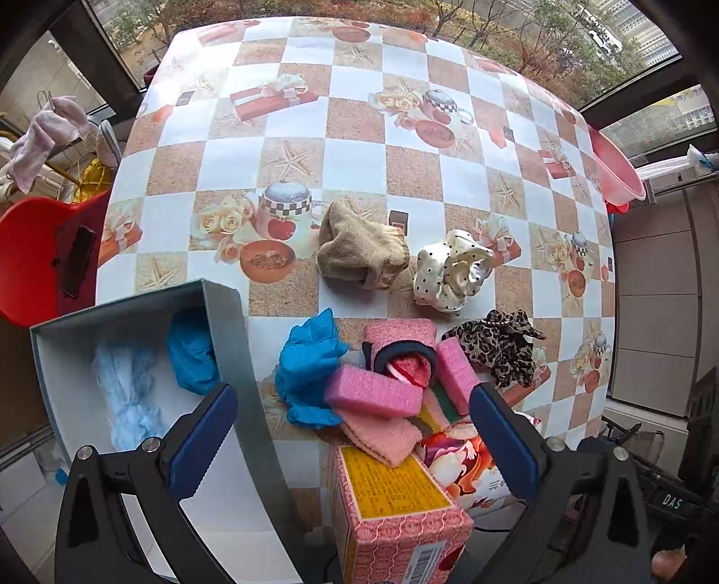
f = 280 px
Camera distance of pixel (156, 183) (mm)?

Its depth is about 221 millimetres.

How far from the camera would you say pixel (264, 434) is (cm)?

Looks like 22.0 centimetres.

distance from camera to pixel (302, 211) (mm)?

Depth: 251 millimetres.

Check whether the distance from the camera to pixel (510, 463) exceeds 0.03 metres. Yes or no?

yes

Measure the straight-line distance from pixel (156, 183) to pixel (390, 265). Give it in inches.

The distance is about 10.3 inches.

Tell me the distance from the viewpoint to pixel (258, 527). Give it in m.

Roughly 0.235 metres.

